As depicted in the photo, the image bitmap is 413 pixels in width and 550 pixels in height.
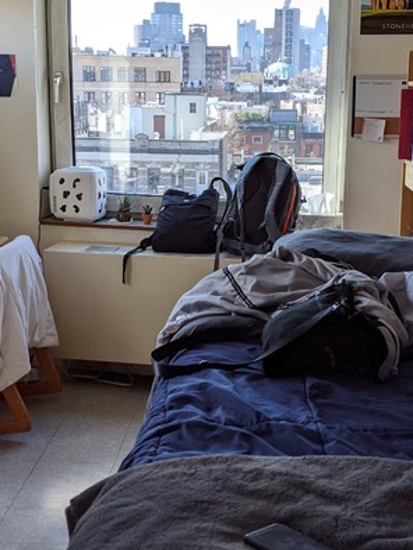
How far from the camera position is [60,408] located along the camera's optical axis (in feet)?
12.1

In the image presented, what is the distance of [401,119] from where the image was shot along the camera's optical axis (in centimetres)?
347

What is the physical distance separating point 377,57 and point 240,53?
0.63 m

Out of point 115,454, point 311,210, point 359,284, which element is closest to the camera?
point 359,284

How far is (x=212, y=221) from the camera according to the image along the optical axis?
12.4 feet

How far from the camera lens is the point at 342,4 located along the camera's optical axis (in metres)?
3.70

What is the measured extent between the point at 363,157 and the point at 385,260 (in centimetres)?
146

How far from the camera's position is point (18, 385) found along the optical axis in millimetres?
3833

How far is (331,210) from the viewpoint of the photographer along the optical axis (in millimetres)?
3875

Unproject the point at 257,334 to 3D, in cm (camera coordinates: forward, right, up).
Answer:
(206, 12, -14)

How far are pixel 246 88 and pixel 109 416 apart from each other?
5.24 ft

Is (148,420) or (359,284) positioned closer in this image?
(148,420)

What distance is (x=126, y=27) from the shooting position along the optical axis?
12.8 ft

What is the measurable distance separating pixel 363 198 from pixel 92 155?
1309 mm

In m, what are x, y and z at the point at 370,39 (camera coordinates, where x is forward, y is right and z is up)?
(3.62, 0.70, 1.01)

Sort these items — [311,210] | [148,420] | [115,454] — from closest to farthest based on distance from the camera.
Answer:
1. [148,420]
2. [115,454]
3. [311,210]

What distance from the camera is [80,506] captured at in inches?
55.3

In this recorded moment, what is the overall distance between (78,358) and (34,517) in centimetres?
118

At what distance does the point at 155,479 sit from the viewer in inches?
49.4

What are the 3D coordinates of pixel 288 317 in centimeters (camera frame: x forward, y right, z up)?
(188, 18, -9)

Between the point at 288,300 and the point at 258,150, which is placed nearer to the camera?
the point at 288,300

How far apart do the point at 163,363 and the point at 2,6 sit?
8.15ft
